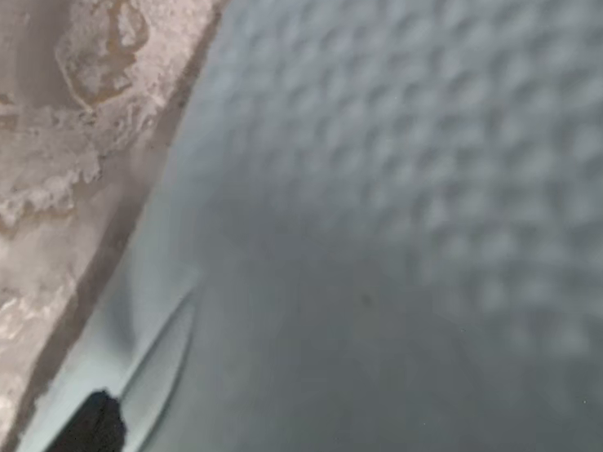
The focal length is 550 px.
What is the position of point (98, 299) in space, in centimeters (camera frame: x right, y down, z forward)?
(-4.5, 1.4, 12.4)

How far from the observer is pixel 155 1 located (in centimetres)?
9.9

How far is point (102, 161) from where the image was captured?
0.368 ft

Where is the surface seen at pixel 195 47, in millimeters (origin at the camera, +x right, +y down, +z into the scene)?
(-21, -33, 102)

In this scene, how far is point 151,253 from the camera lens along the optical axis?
0.11 metres

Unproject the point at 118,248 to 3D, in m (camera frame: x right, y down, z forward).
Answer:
(-0.039, 0.004, 0.119)

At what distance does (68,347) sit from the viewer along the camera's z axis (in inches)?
5.09

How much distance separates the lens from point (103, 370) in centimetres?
12.2

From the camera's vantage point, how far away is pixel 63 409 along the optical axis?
12.9 centimetres

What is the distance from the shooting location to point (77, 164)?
0.11 meters

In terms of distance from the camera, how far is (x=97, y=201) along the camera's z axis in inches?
4.54

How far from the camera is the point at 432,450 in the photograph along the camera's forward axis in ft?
0.28
